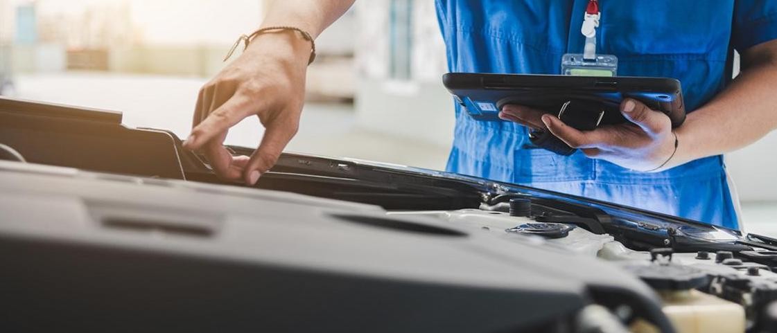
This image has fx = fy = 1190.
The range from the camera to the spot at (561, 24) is 5.0ft.
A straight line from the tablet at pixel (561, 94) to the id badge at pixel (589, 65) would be 0.9ft long.
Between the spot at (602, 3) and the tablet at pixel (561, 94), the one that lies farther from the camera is the spot at (602, 3).
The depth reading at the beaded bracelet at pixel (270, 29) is 4.1ft.
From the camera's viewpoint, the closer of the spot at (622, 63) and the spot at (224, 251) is the spot at (224, 251).
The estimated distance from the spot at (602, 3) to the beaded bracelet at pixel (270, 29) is 1.6ft.
